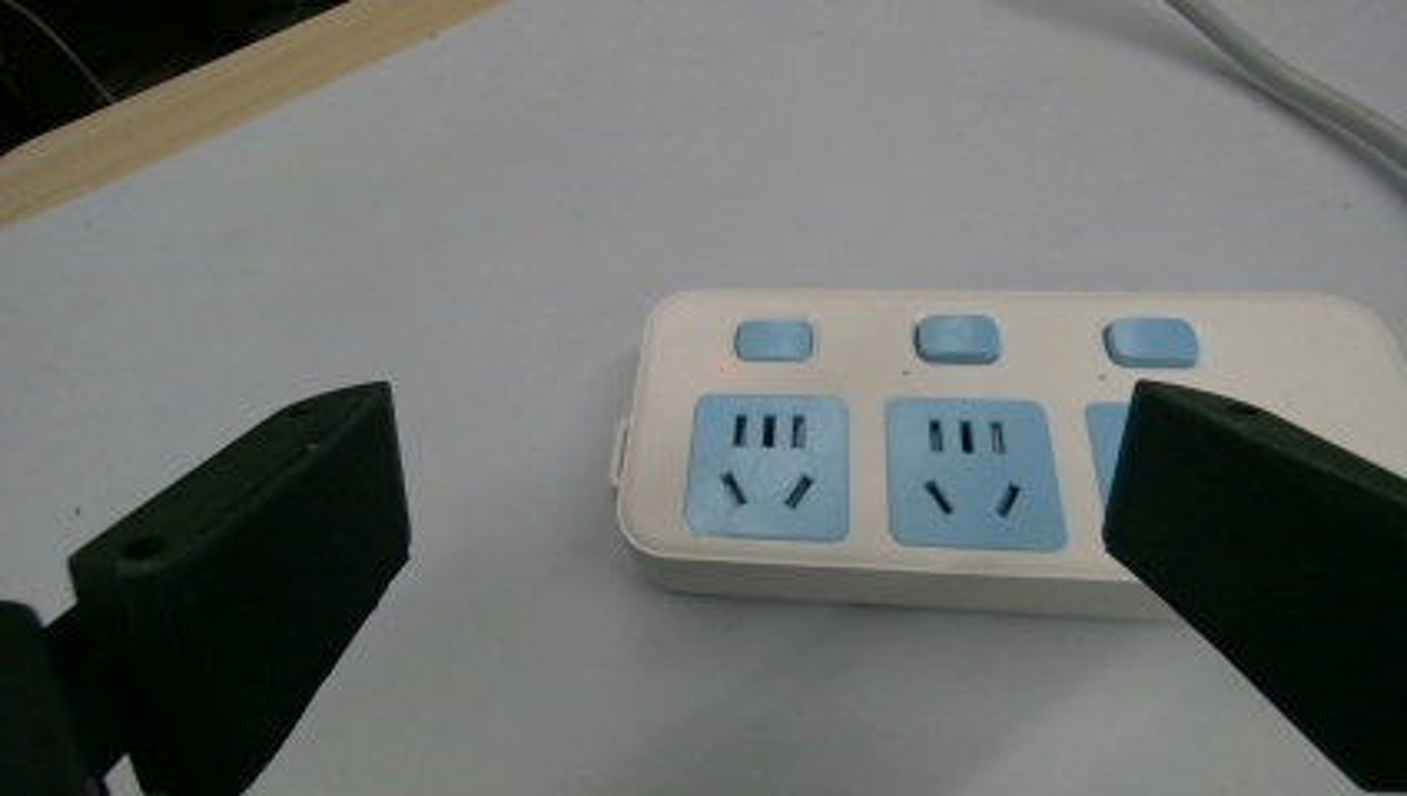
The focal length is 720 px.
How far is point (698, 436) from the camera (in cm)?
16.1
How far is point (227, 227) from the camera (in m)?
0.258
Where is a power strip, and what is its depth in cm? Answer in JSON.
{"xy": [867, 439], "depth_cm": 15.5}
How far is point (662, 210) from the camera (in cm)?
23.8
